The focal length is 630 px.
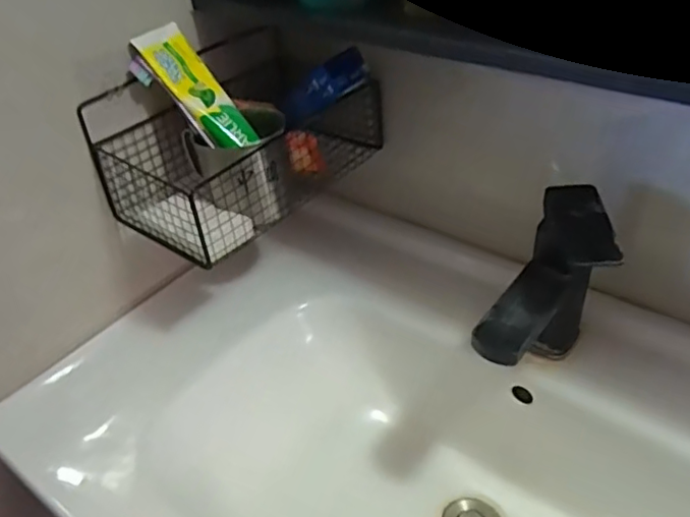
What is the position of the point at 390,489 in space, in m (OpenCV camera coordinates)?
(0.047, 0.239, 0.657)

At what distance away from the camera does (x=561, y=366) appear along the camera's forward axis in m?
0.60

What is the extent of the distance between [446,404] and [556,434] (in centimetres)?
11.4

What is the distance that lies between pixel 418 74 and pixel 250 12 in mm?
204

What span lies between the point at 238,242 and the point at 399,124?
23.7cm

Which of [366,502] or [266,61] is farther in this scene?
[266,61]

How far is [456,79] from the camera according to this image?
2.269 feet

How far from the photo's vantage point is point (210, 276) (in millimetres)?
743

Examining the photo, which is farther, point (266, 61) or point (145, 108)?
point (266, 61)

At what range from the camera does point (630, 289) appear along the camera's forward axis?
640 millimetres

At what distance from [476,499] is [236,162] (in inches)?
16.04

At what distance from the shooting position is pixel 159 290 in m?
0.73

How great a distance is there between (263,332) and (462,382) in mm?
214

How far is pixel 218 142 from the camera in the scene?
0.62 metres

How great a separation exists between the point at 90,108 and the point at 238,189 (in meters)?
0.17

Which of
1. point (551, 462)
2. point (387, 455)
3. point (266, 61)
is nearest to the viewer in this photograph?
point (551, 462)

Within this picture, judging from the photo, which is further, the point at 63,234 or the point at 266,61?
the point at 266,61

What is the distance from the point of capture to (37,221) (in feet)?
2.05

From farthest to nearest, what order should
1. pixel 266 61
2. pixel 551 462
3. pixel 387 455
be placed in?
pixel 266 61, pixel 387 455, pixel 551 462

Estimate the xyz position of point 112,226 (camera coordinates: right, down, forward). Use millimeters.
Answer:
(-245, -34, 668)

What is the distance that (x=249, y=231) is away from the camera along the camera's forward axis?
60.8 cm

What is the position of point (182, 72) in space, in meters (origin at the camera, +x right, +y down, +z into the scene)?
(-0.161, -0.184, 0.629)

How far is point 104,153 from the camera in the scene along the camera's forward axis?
63.0 cm
